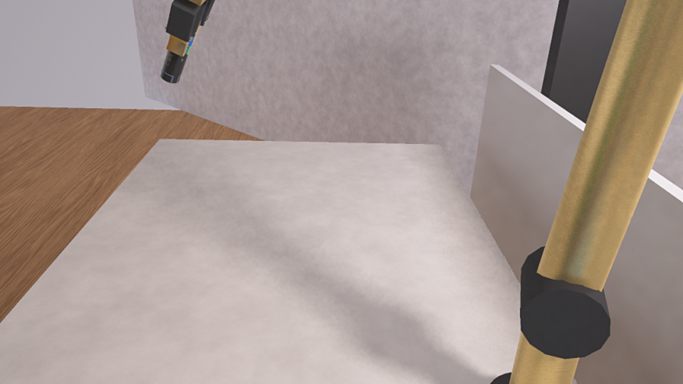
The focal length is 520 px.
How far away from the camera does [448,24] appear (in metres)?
2.650

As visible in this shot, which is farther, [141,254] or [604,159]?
[141,254]

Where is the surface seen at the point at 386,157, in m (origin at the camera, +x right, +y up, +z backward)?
(0.104, 0.081, -1.206)

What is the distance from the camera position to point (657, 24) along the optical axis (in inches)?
13.21

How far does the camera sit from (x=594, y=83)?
109.4 centimetres

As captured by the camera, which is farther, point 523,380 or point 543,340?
point 523,380

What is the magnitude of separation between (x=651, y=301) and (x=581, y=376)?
21.8cm

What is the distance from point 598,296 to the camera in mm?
420

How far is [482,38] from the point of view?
100.58 inches

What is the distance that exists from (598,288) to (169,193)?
0.792m

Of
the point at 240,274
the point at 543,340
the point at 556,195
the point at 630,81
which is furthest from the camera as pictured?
the point at 556,195

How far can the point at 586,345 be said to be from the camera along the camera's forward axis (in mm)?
430

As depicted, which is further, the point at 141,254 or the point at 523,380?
the point at 141,254

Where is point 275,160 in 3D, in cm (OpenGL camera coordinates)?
(-14.9, 7.1, -116.8)

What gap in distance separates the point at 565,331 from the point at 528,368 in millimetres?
66

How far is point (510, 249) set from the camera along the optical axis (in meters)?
1.077

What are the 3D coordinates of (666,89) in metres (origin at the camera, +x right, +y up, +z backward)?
(0.219, 0.069, -0.349)

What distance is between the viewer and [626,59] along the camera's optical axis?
1.162 feet

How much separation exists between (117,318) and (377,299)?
342 millimetres

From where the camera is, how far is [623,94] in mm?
360

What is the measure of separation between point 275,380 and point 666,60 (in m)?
0.475

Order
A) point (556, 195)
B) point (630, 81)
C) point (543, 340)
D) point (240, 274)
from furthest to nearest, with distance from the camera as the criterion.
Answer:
1. point (556, 195)
2. point (240, 274)
3. point (543, 340)
4. point (630, 81)

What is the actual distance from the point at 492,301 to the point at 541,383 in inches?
9.87
